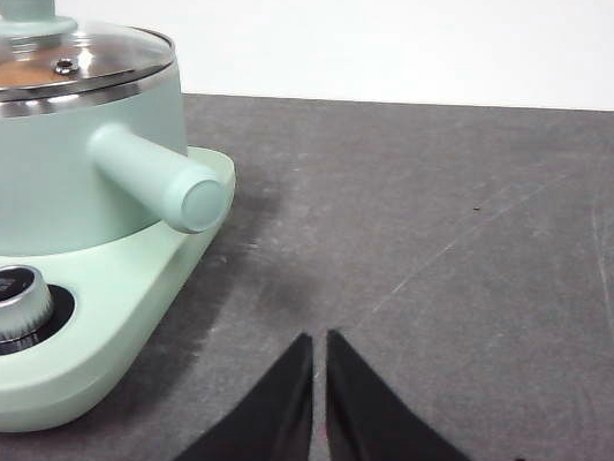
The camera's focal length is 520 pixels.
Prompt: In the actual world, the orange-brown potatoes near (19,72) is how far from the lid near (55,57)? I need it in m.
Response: 0.021 m

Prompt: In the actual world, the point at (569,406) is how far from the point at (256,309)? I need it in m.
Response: 0.186 m

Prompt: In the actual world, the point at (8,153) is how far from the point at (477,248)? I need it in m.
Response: 0.312 m

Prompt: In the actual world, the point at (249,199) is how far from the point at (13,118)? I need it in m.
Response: 0.234 m

